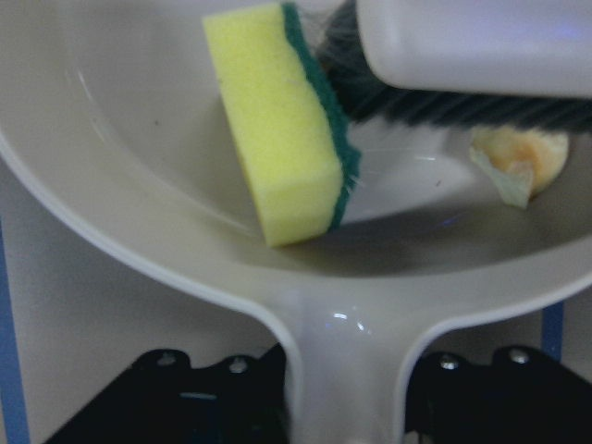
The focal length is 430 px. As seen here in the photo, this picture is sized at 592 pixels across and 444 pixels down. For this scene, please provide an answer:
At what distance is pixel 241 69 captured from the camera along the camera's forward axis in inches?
5.02

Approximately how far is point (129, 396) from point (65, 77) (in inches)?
4.41

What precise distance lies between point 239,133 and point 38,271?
11.4 cm

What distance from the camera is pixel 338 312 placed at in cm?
11.8

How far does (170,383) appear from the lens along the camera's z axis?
0.308 feet

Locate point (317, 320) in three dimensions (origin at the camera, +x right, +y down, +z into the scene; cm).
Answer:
(0.4, 2.7, 11.5)

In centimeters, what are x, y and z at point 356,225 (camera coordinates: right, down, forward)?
(2.1, 0.2, 17.0)

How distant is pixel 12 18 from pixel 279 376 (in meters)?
0.129

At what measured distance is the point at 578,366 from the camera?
0.205m

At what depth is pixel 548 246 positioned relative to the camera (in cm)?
14.3

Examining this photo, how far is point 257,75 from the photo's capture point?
127 millimetres

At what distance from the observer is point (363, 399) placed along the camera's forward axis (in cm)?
10.4

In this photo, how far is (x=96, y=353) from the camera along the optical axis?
18.5cm

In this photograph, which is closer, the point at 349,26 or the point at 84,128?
the point at 349,26

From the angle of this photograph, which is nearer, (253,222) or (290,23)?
(290,23)

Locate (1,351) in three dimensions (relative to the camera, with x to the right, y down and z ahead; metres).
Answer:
(-0.127, 0.055, 0.181)

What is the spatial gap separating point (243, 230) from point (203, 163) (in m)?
0.029

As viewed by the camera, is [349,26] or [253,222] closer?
[349,26]

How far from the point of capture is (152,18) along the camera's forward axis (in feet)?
0.512

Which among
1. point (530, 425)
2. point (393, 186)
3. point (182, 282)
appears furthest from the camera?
point (393, 186)

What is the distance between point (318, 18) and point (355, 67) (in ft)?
0.191

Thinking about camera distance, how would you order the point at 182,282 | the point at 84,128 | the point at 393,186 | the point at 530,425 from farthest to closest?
1. the point at 393,186
2. the point at 84,128
3. the point at 182,282
4. the point at 530,425

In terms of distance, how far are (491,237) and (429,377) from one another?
73 mm
